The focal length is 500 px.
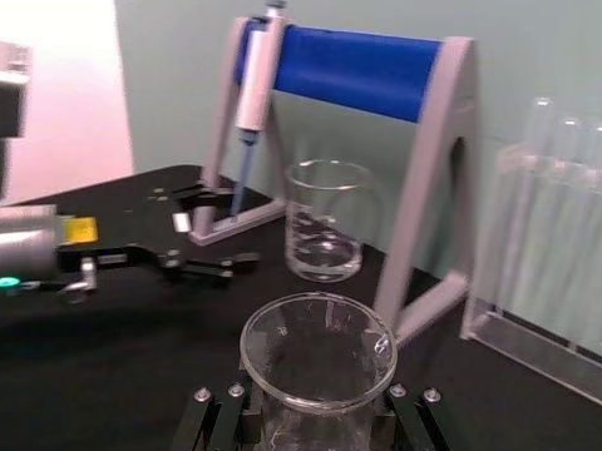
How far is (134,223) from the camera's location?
1.280 feet

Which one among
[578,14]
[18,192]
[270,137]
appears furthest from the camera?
[18,192]

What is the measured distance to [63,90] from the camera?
0.984 m

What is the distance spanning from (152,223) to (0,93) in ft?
0.529

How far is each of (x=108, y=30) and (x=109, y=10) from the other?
0.040 metres

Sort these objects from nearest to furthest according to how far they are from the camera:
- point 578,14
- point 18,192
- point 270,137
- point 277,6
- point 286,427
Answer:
point 286,427 < point 578,14 < point 277,6 < point 270,137 < point 18,192

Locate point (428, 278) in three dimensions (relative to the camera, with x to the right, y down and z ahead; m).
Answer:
(0.147, 0.061, 0.579)

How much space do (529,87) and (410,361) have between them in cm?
27.0

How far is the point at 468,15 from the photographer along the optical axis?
0.459 m

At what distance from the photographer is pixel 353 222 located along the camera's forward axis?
550 millimetres

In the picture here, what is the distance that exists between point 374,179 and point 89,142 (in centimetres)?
72.2

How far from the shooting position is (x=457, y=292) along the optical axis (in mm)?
527

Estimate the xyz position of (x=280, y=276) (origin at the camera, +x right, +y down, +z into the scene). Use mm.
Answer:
(-24, 58, 571)

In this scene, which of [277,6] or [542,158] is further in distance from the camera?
[277,6]

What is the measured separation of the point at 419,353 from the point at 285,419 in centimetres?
33.9

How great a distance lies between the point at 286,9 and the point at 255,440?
592 millimetres

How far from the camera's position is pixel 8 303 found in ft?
1.695

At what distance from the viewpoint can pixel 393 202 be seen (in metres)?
0.604

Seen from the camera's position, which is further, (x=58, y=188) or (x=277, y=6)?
(x=58, y=188)

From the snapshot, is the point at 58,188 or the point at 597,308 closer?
the point at 597,308

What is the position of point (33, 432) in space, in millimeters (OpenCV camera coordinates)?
(-203, 157, 376)

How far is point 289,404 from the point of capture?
0.144 metres

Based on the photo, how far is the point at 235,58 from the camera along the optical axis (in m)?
0.549
